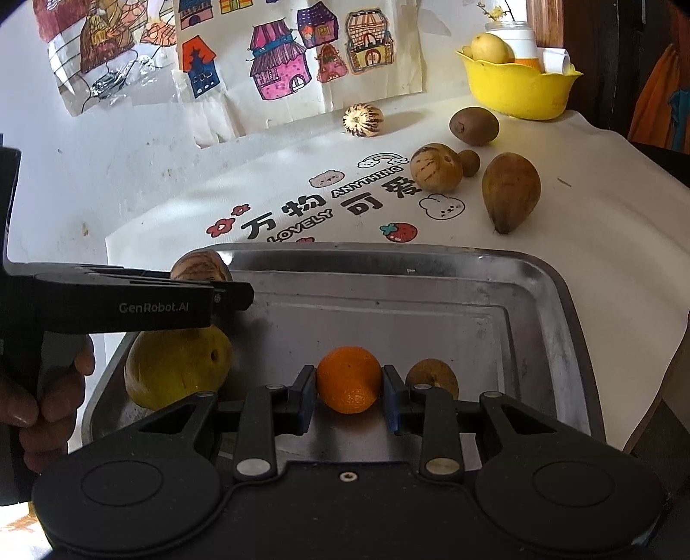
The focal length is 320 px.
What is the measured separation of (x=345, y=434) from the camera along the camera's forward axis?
6.23 inches

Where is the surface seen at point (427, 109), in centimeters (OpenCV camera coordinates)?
(12.7, -30.5, 45.0)

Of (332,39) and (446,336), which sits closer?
(446,336)

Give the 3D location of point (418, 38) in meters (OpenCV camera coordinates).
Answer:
(0.113, -0.418, 0.387)

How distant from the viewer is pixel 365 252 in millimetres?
231

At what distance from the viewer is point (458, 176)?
0.270m

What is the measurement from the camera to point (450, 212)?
0.885ft

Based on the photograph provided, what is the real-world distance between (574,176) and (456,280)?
9.31 inches

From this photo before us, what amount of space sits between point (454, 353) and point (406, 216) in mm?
139

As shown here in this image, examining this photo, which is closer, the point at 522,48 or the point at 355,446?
the point at 355,446

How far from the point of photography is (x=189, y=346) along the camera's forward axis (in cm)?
14.6

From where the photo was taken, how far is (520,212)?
0.737ft

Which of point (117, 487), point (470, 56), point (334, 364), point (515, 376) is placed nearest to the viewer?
point (117, 487)

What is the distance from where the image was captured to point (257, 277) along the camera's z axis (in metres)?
0.247

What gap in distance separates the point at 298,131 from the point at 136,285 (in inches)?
14.87

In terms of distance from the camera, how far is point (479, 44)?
1.034 feet

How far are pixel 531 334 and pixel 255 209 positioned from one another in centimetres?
28.0

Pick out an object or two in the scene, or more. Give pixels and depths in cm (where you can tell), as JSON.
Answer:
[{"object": "yellow fruit", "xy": [172, 368], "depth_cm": 13.8}, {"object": "small brown fruit", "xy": [431, 377]}, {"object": "tray", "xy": [556, 310], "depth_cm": 17.4}, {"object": "small orange", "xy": [348, 379], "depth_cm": 13.3}]
